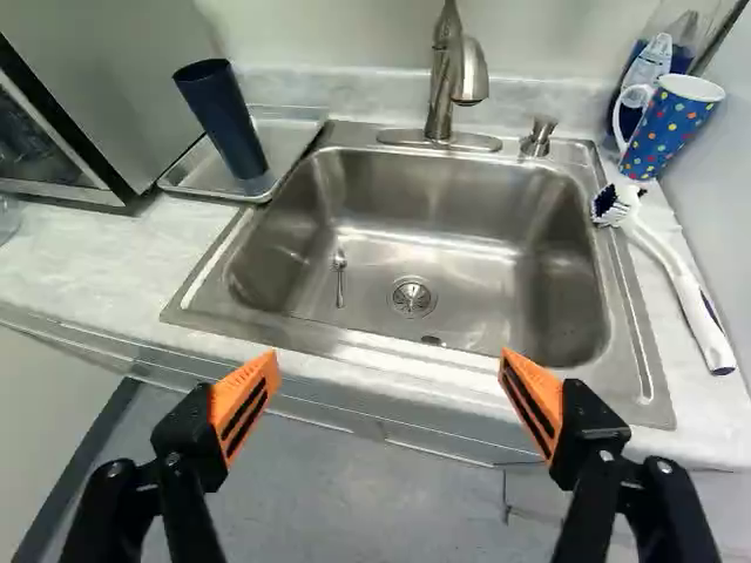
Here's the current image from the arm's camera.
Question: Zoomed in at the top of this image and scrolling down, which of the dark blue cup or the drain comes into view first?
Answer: the dark blue cup

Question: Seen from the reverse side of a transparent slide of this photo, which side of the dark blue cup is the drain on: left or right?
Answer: left

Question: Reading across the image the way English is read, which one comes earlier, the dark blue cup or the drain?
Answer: the dark blue cup

